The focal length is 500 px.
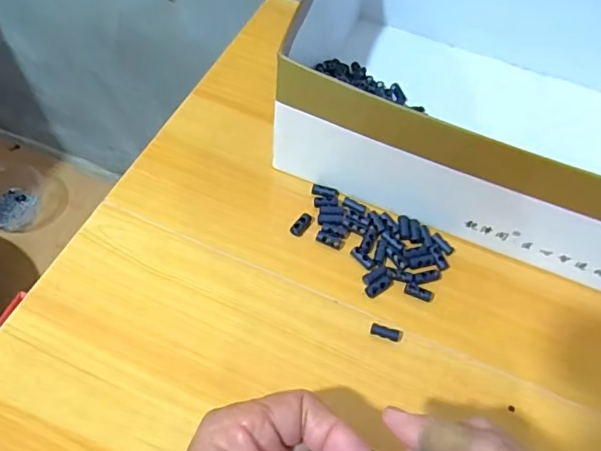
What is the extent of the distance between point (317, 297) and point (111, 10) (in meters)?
0.515

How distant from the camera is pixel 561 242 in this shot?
339 millimetres

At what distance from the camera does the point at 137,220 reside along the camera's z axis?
36.0cm

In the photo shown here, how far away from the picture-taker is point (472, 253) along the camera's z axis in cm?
37.2

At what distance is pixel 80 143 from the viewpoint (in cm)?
93.0

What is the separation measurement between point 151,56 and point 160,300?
1.515 feet

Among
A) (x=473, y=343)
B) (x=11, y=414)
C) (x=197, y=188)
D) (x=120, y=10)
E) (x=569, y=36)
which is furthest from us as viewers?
(x=120, y=10)

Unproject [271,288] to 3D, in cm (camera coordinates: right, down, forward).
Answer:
(-2.0, 4.4, 34.1)

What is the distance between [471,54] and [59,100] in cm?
69.9

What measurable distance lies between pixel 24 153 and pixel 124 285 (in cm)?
85.3

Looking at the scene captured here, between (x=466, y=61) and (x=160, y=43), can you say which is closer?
(x=466, y=61)

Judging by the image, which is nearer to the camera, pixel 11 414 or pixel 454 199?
pixel 11 414

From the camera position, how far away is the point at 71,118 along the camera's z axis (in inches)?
34.71

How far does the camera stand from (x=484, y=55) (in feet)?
1.596

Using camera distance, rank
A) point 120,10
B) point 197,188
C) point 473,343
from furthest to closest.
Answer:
point 120,10 → point 197,188 → point 473,343

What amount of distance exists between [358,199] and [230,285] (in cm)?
11.8

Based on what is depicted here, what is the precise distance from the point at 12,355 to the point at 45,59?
0.635m

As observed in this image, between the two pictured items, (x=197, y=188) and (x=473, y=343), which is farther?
(x=197, y=188)

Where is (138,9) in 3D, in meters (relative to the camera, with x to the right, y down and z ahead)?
(-0.203, -0.271, 0.621)

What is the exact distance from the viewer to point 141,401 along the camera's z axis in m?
0.295

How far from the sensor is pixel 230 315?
32.8cm

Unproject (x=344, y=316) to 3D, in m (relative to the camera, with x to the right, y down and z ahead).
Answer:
(0.030, 0.062, 0.334)

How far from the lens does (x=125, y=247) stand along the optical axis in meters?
0.347
